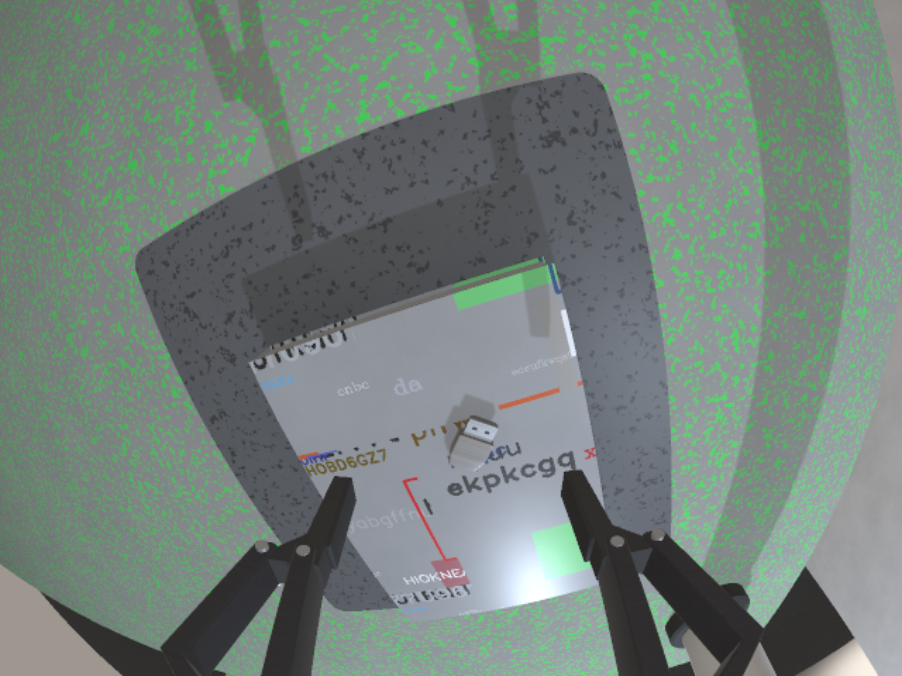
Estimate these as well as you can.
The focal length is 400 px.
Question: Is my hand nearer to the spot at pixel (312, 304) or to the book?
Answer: The book.

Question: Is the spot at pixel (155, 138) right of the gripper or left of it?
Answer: Left.

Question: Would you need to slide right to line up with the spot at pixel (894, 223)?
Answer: Yep.

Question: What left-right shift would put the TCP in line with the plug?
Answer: Right by 7 mm.

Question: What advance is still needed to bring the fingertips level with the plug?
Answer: 29 mm.

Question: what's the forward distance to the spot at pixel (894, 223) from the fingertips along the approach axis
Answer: 48 mm.

